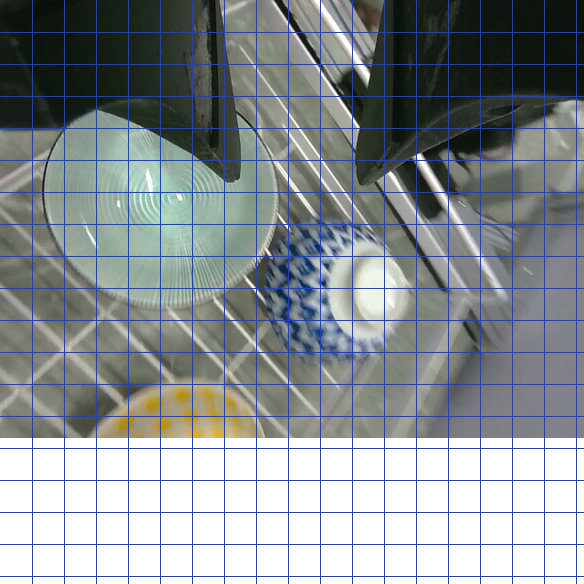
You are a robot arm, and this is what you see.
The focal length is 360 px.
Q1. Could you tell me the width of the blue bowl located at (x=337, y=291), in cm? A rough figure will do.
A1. 10 cm

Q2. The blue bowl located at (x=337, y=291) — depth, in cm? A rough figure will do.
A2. 23 cm

